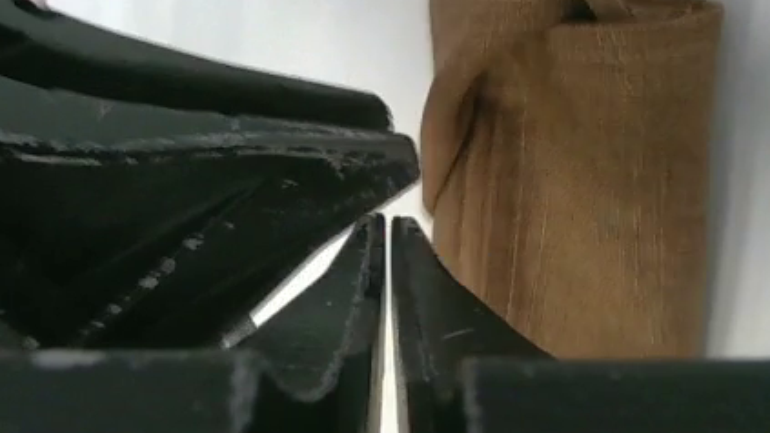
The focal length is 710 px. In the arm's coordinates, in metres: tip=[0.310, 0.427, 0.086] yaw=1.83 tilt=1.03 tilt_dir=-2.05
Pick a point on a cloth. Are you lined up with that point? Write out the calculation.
Cloth: pixel (570, 111)
Where the gripper would land if it went straight down: (553, 161)
Offset right in the picture: about 0.006 m
Offset up in the picture: about 0.014 m
Picture right, in the arm's axes = (cos(yaw), sin(yaw)) = (cos(1.83), sin(1.83)) = (-0.256, 0.967)
Picture up, in the arm's axes = (-sin(yaw), cos(yaw)) = (-0.967, -0.256)
Move = offset right * picture right + offset up * picture up = 0.006 * (-0.256, 0.967) + 0.014 * (-0.967, -0.256) = (-0.015, 0.002) m
New position = tip + move = (0.310, 0.427) + (-0.015, 0.002) = (0.295, 0.429) m
Distance to move = sqrt((-0.015)^2 + 0.002^2) = 0.015 m
Lined up (within 0.02 m)? 0.015 < 0.02, so yes
